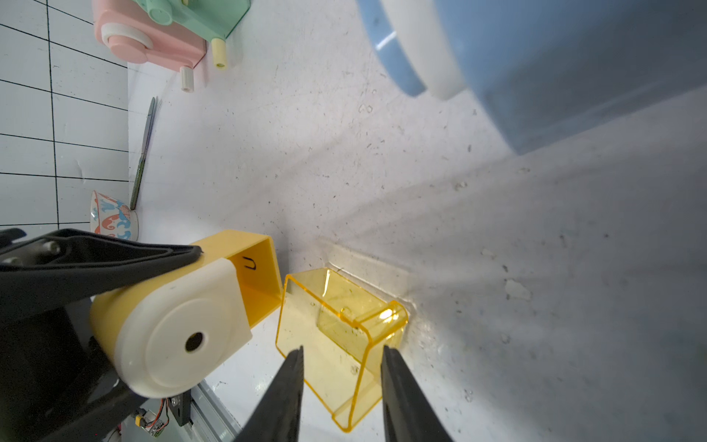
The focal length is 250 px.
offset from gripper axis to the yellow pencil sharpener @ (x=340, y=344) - 0.3 centimeters left, 4.1 centimeters down
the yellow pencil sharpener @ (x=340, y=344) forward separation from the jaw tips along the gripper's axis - 4.0 centimeters
